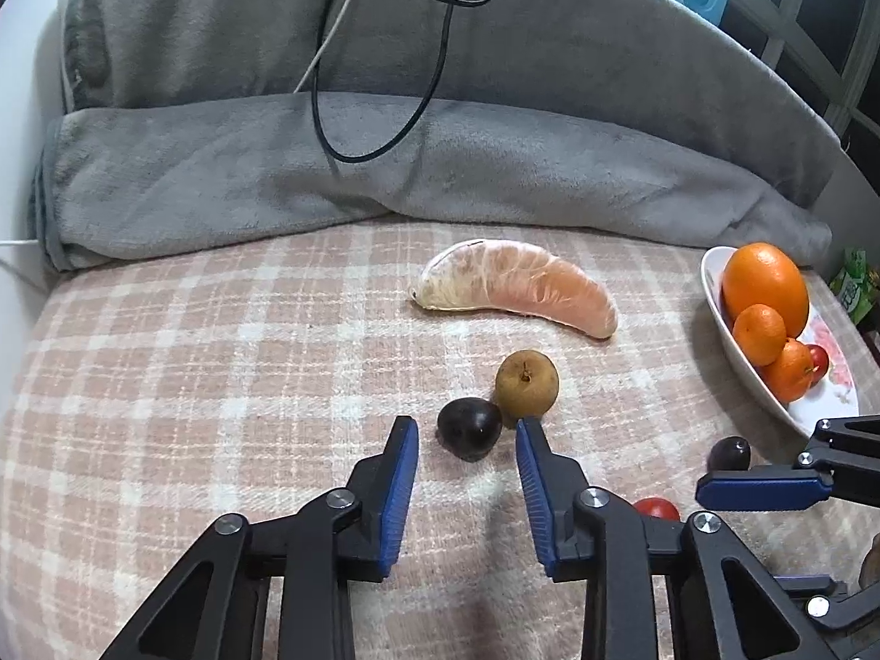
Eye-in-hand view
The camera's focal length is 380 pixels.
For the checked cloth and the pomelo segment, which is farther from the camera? pomelo segment
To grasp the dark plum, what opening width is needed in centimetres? 2.4
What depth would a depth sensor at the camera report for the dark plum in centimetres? 13.5
